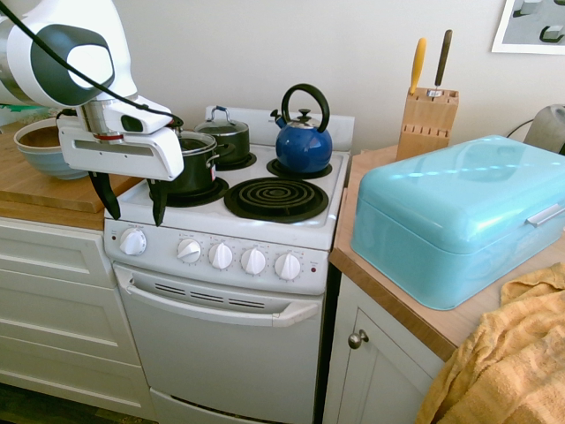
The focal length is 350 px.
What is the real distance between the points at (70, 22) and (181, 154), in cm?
21.3
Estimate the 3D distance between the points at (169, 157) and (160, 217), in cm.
13.1
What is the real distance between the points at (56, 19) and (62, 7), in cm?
2.9
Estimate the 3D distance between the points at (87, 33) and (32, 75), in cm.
8.0
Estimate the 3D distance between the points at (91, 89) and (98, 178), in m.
0.210
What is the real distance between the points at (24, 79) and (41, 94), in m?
0.021
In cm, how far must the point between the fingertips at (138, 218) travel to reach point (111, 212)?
4.6
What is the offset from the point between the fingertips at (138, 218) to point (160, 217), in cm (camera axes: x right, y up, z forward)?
4.6, 0.2, -2.0
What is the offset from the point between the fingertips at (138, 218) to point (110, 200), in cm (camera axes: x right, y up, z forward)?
-4.1, 3.1, -1.5
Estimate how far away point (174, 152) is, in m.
0.526
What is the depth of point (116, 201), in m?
0.616
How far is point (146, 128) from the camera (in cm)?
48.3
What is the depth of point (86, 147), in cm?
54.6
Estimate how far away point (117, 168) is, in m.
0.548
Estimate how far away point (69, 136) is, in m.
0.541
